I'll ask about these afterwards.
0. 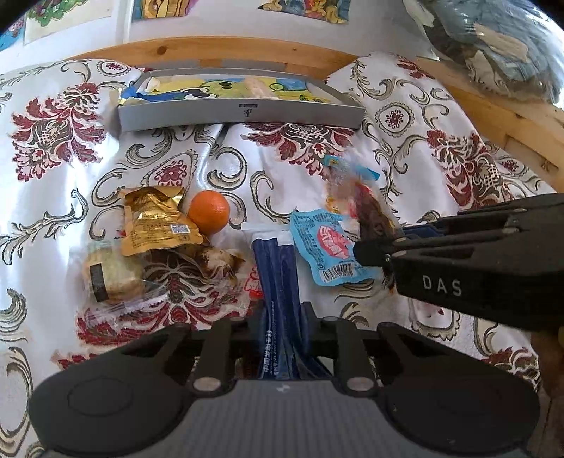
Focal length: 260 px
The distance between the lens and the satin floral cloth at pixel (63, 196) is 7.2 inches.
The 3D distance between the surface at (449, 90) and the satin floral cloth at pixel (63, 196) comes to 30.6 inches.
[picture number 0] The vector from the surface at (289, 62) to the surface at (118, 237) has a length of 20.4 inches.
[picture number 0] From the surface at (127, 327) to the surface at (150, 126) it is 9.9 inches.
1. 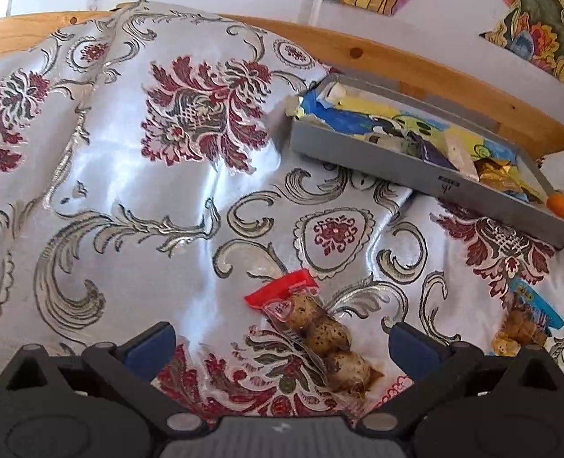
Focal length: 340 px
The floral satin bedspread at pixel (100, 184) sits 8.7 inches from the camera.
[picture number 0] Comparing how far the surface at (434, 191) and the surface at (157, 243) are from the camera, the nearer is the surface at (157, 243).
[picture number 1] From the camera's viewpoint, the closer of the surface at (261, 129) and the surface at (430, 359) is the surface at (430, 359).
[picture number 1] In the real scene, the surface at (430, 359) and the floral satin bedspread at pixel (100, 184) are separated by 9.2 inches, point to point.
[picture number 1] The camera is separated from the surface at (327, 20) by 20.8 inches.
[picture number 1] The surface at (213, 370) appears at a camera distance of 7.4 inches.
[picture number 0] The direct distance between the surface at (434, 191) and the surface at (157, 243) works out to 11.7 inches.
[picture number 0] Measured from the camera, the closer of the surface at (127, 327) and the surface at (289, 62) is the surface at (127, 327).
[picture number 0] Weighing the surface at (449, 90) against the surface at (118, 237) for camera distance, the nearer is the surface at (118, 237).
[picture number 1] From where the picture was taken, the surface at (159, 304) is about 8.0 inches away.
